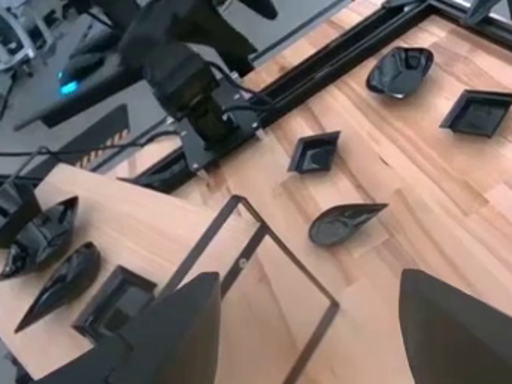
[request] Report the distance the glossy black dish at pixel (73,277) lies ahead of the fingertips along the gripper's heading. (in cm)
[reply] 28.4 centimetres along the approach axis.
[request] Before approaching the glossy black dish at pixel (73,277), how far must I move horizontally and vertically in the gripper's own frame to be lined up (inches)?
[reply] Move the gripper 7.2 inches to the left and 6.0 inches down.
